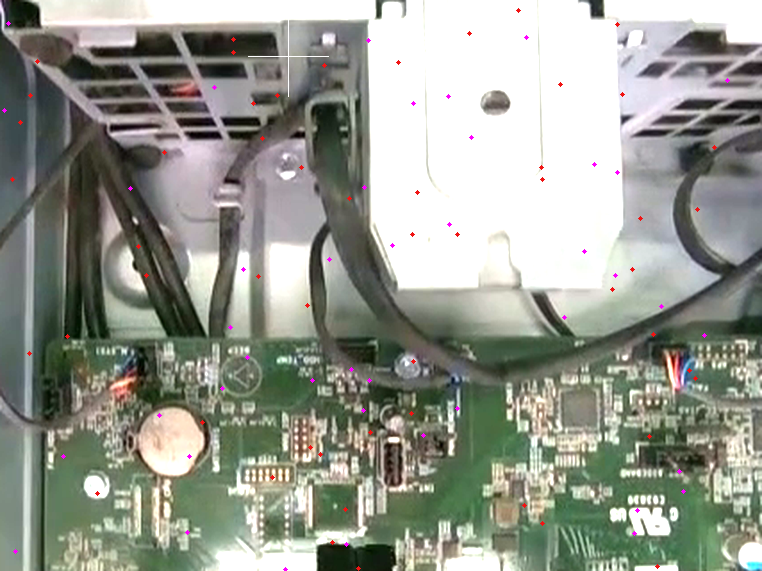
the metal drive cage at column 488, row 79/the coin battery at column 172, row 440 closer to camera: metal drive cage
